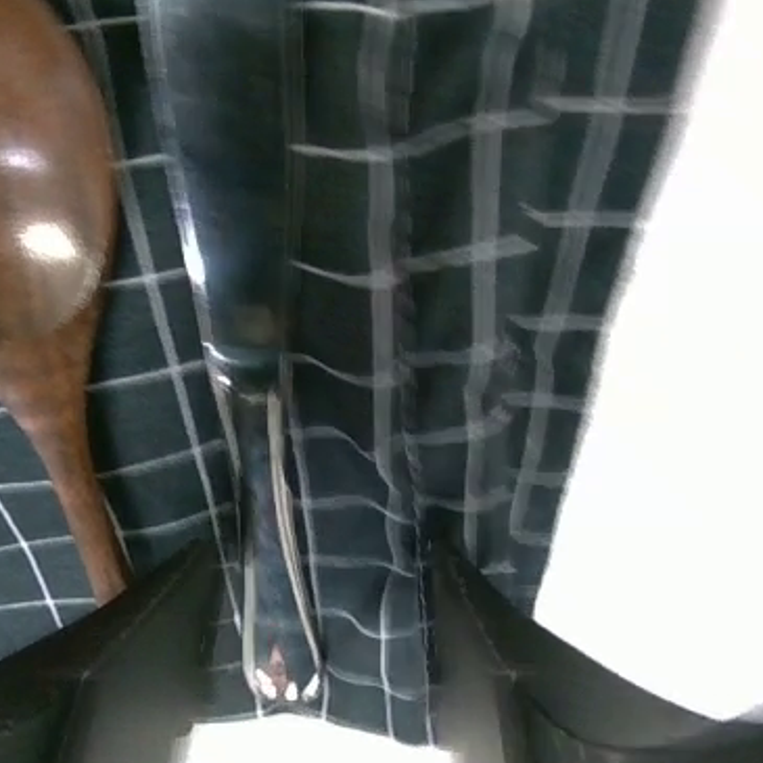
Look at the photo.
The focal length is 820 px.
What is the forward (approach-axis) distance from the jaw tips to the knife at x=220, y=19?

Roughly 12 mm.

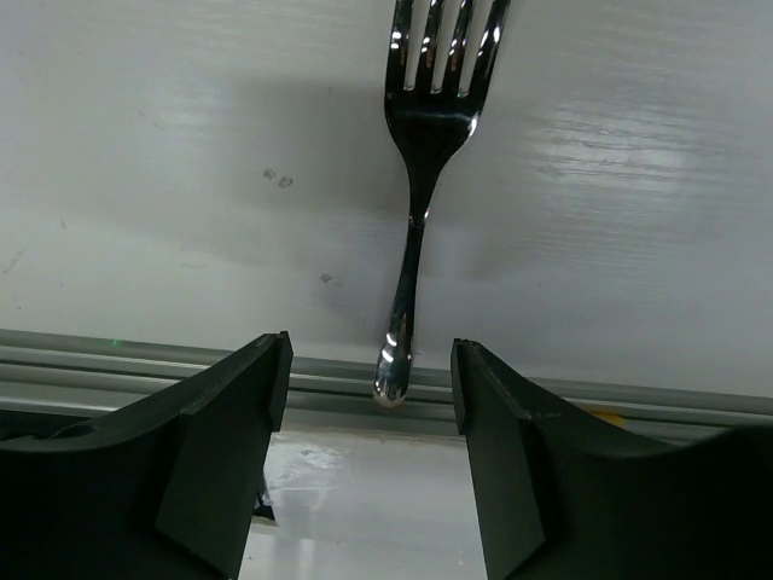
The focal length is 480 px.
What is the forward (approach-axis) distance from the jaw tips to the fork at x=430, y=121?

Roughly 34 mm.

